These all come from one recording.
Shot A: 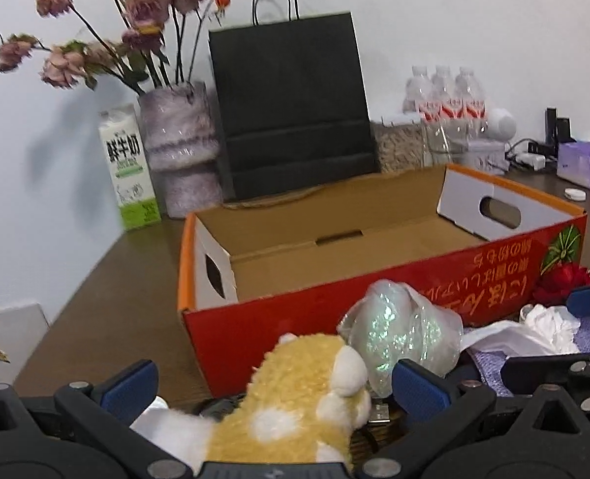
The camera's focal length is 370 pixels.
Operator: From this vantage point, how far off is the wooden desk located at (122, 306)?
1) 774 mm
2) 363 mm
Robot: 2
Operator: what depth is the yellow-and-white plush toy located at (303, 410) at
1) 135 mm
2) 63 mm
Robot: 1
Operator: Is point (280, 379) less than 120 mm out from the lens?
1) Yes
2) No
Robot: 2
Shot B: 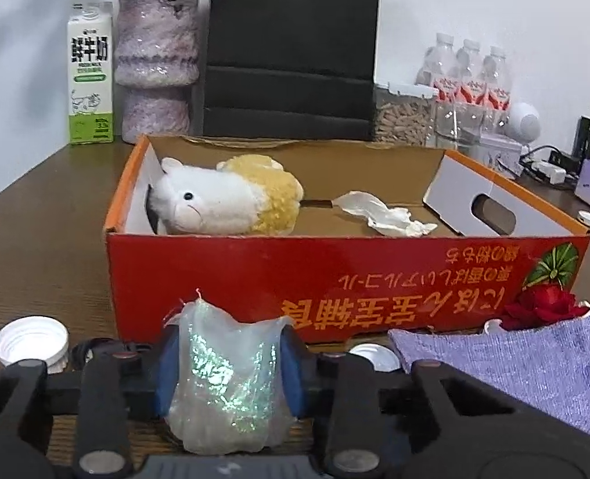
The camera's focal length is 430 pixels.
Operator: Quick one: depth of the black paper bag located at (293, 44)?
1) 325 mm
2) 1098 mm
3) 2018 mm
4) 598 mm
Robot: 4
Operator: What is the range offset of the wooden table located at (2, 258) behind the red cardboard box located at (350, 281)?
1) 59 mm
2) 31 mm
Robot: 1
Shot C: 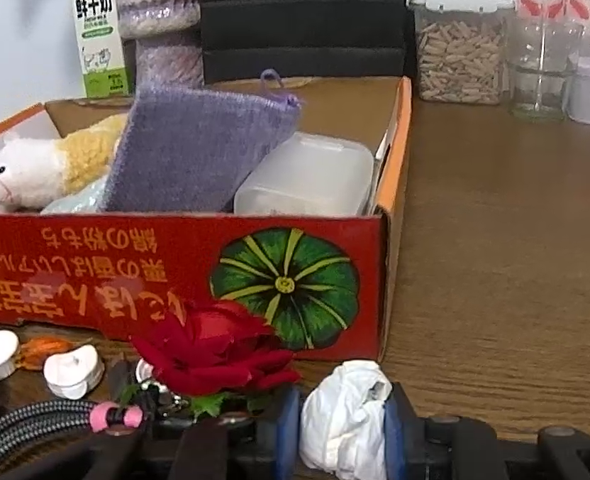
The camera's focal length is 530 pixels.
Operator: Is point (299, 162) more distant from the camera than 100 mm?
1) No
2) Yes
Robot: 2
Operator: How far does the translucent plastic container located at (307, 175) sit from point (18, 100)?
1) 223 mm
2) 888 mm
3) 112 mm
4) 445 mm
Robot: 2
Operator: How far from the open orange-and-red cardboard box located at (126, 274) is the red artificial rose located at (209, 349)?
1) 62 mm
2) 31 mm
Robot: 1
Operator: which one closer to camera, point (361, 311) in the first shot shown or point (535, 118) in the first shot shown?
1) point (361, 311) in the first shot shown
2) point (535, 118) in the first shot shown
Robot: 1
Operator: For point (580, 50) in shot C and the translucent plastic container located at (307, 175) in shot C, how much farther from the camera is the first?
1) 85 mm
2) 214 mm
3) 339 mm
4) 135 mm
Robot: 2
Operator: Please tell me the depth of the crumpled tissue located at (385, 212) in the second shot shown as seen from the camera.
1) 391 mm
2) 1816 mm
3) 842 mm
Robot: 1
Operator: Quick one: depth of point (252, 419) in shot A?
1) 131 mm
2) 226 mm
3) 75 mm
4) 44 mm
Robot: 1
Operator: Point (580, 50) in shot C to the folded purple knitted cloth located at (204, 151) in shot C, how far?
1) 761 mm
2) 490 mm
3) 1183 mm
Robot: 2
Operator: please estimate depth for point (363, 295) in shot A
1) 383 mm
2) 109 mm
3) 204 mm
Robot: 3
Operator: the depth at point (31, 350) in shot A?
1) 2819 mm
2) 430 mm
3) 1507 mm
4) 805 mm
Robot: 4
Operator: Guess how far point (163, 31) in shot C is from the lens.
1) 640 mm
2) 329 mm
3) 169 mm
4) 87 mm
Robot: 1
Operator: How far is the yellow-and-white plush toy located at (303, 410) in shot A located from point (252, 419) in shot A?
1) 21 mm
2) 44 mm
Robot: 1
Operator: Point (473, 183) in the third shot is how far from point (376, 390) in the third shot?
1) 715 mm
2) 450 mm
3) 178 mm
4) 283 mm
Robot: 4
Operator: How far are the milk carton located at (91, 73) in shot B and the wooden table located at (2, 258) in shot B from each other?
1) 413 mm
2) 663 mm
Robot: 1
